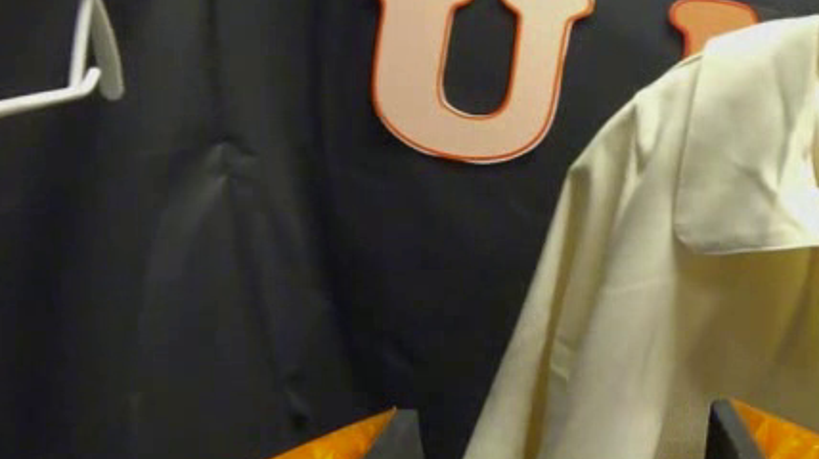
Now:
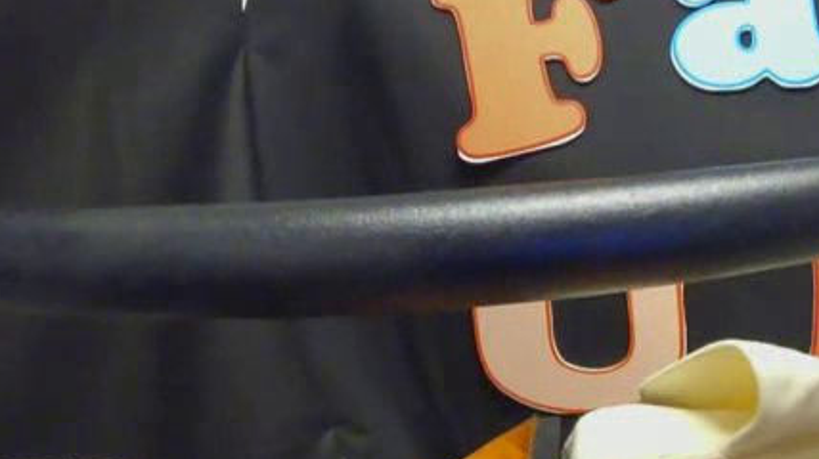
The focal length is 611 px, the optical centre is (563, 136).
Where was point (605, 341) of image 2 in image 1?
[486, 84]
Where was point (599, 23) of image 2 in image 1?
out of view
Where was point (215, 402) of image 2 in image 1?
[131, 87]
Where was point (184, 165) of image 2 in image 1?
out of view
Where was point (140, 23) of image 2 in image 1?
out of view
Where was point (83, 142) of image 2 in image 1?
out of view
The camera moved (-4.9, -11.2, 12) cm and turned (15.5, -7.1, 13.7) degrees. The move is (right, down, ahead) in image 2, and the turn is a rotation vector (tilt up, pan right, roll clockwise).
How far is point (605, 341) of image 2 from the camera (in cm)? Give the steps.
Same point in image 1: (486, 84)
Lens distortion: too large to triangulate
Depth ≈ 73.7 cm
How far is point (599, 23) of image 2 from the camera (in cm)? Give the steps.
Same point in image 1: out of view, so can't triangulate
Depth ≈ 82.1 cm
